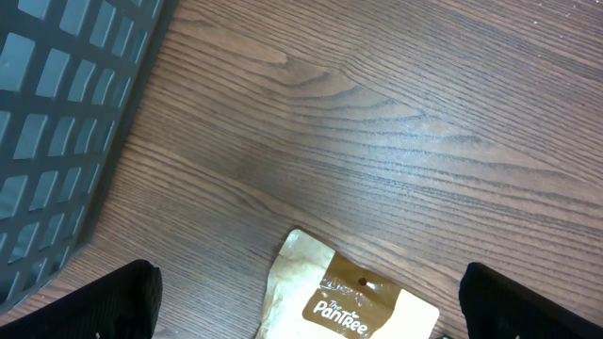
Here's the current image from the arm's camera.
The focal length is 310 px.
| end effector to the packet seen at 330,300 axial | 116 mm |
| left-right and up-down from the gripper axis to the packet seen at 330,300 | Right by 23 mm / down by 144 mm |
